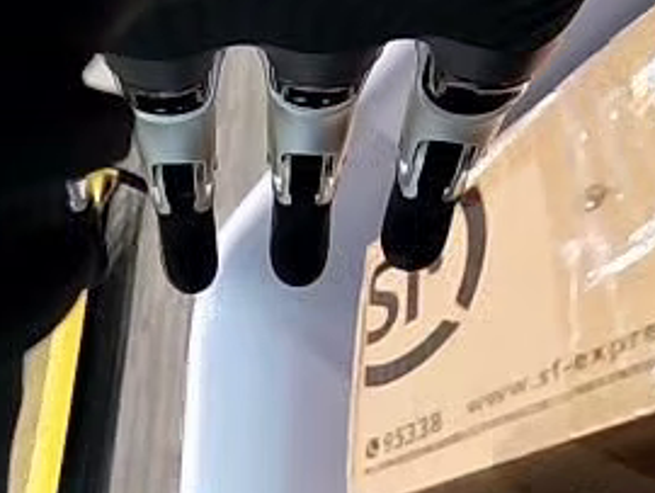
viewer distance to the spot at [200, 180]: 16.2 cm
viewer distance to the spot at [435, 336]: 31.4 cm
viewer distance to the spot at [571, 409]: 24.9 cm
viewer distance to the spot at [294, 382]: 39.7 cm
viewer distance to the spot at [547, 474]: 26.3 cm
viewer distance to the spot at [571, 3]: 10.1 cm
